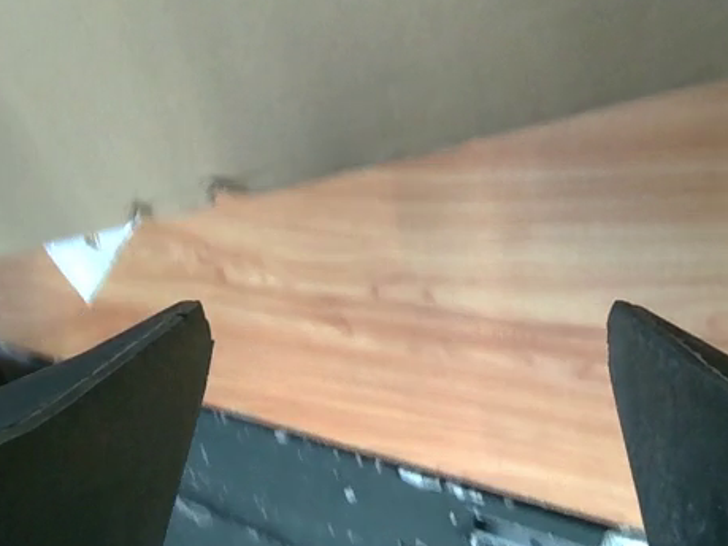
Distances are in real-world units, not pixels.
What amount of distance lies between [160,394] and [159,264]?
0.24m

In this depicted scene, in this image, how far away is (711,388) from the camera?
3.65 inches

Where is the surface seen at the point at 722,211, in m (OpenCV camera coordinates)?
(0.094, -0.016, 0.171)

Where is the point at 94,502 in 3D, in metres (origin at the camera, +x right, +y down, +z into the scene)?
(-0.038, 0.032, 0.099)

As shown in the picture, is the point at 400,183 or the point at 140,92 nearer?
the point at 140,92

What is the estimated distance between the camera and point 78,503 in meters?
0.10

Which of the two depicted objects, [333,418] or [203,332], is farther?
[333,418]

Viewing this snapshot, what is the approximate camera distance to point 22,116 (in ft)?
0.56

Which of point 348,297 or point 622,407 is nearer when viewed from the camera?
point 622,407

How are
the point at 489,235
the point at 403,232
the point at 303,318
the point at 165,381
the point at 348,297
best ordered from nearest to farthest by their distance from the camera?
the point at 165,381
the point at 489,235
the point at 403,232
the point at 348,297
the point at 303,318

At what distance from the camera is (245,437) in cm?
34.7

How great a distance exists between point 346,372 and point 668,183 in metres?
0.15

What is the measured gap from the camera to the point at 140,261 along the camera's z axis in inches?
14.36

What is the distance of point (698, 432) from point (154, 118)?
0.12 metres

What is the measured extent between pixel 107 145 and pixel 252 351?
7.03 inches

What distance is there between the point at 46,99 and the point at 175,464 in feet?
0.29

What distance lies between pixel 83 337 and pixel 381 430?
23.6 cm

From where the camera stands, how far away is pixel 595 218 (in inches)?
7.65

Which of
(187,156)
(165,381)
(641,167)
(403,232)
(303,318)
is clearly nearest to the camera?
(165,381)

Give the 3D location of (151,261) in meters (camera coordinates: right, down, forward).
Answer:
(-0.109, -0.007, 0.357)

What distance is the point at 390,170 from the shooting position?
239mm

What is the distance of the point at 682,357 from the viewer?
103 millimetres

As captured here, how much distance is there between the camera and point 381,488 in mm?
292
